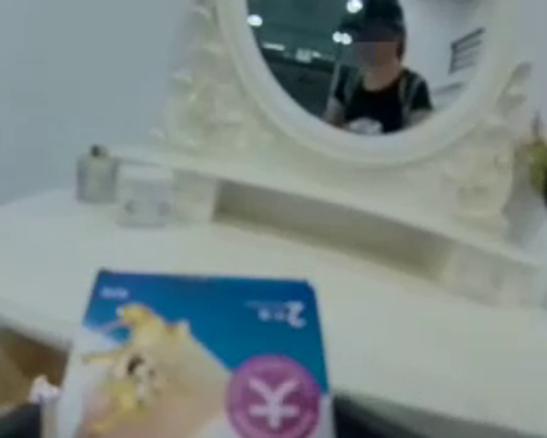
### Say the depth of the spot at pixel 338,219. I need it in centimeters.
It's 56.6 centimeters away.

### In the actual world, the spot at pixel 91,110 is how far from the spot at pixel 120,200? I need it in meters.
0.329 meters

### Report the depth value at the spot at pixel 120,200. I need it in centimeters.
About 38.1 centimeters from the camera.

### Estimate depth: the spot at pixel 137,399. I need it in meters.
0.079 meters.

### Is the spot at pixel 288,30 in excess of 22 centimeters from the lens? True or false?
true

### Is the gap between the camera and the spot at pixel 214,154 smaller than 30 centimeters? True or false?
false

